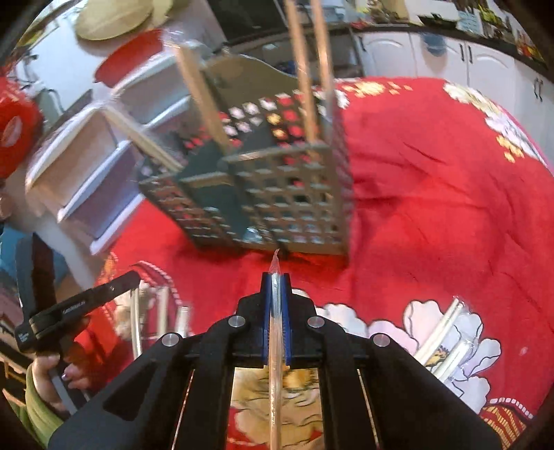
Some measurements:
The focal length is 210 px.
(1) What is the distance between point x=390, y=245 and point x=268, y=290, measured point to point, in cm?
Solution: 10.9 cm or so.
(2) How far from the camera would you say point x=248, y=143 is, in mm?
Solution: Close to 133 mm.
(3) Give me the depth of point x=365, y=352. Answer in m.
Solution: Depth: 0.064 m.
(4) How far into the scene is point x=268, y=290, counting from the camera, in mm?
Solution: It's roughly 101 mm from the lens.
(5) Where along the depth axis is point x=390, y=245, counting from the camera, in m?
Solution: Close to 0.152 m.
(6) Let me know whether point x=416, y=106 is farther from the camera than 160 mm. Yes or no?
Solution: yes
